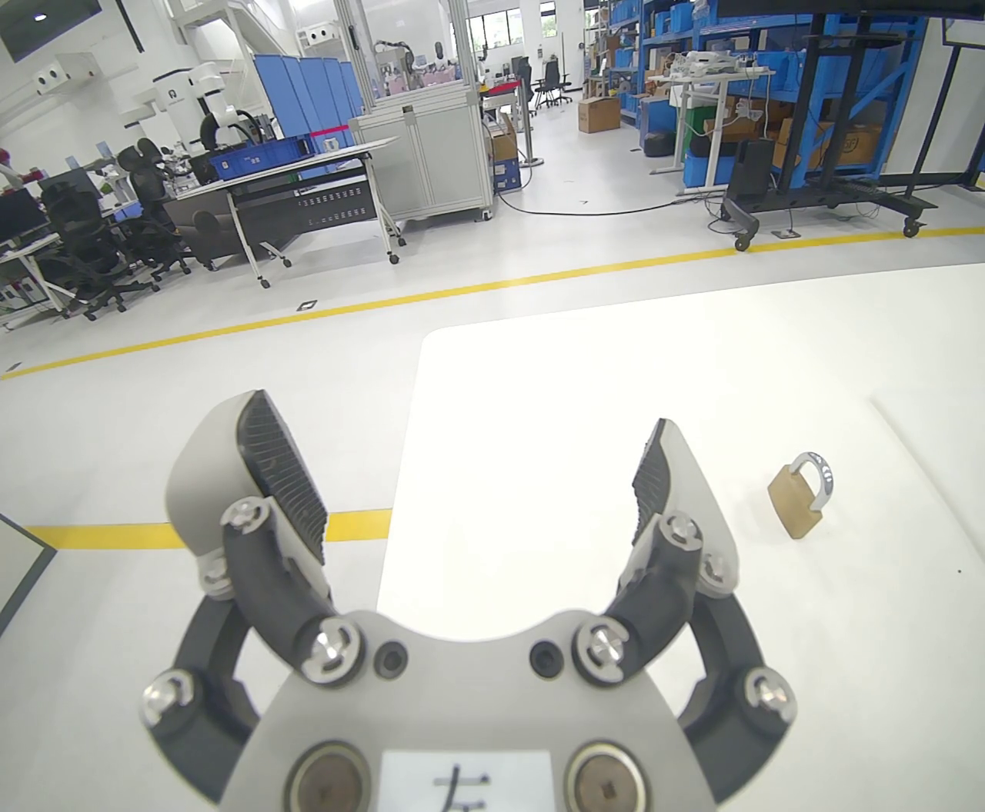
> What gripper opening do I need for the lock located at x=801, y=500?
3.9 centimeters
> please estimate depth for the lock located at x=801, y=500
24.8 centimeters
